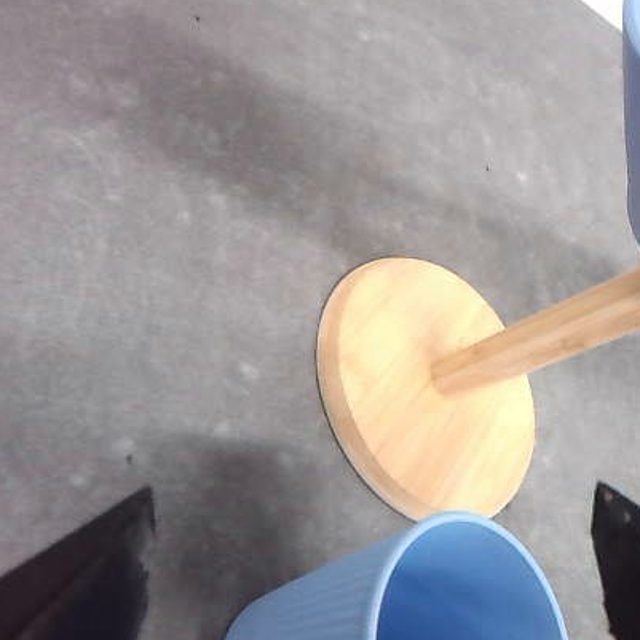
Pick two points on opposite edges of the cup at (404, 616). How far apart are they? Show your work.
Actual size: about 11.8 cm
Opposite edges: (240, 616), (560, 616)
Size in pixels = 560 - 240 = 320 px
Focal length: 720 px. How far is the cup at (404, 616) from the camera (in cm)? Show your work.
Depth = focal length * actual size / size in pixels = 720 * 11.8 / 320 = 26.6 cm
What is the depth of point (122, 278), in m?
0.308
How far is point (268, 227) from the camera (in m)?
0.371
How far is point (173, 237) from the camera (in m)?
0.332
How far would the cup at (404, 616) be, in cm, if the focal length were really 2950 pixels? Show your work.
Depth = focal length * actual size / size in pixels = 2950 * 11.8 / 320 = 108.8 cm
